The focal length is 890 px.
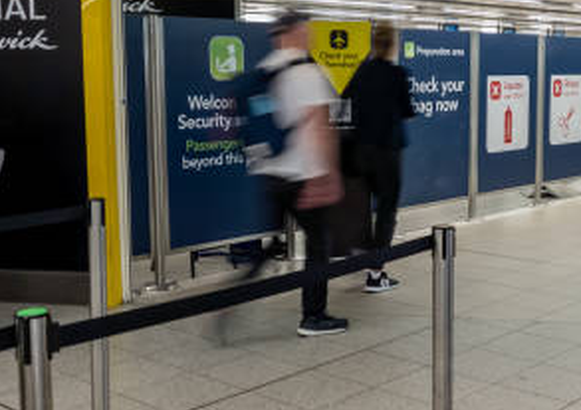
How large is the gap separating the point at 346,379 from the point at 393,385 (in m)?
0.25

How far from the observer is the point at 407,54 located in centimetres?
803

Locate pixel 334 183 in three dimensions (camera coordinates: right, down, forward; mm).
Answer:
(234, -117, 4734)

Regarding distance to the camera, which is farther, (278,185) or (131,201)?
(131,201)

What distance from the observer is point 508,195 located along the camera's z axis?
1047cm

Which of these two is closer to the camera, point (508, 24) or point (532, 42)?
point (532, 42)

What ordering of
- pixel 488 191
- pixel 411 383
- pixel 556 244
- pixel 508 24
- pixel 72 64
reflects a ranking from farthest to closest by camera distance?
pixel 508 24, pixel 488 191, pixel 556 244, pixel 72 64, pixel 411 383

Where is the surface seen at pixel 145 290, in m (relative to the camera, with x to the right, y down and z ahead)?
(-0.95, 0.56, 6.13)

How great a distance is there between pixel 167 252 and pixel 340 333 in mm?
1588

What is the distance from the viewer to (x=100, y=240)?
3.45 meters

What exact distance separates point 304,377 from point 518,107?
5.71 meters

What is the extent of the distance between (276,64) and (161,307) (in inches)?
104

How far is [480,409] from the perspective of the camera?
392 cm

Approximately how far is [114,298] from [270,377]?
5.85 feet

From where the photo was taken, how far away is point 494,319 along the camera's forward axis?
17.3ft

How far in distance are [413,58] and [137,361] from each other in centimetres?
439

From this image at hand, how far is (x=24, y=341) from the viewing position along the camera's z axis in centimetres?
195

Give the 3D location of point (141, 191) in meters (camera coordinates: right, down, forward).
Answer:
(-0.98, -0.10, 6.08)

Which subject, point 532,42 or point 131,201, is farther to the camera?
point 532,42

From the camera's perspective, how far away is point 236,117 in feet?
21.0

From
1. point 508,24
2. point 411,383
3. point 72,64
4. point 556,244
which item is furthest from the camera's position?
point 508,24

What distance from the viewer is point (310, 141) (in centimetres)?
462

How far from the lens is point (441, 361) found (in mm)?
2807
